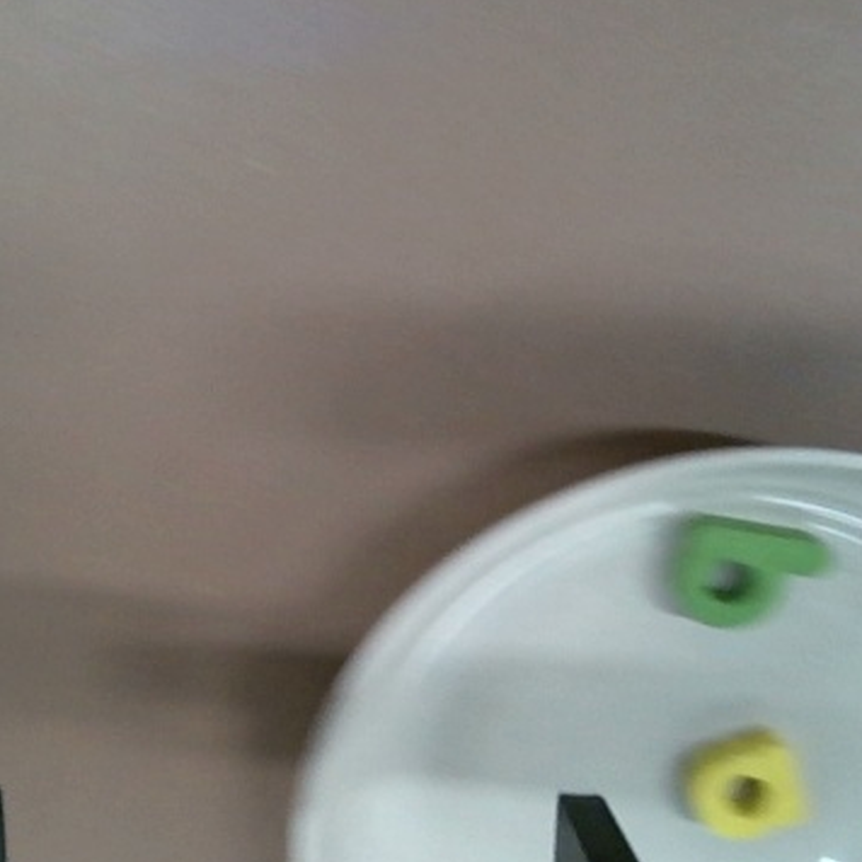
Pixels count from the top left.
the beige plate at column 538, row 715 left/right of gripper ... right
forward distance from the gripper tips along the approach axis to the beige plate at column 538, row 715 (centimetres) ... 6.6
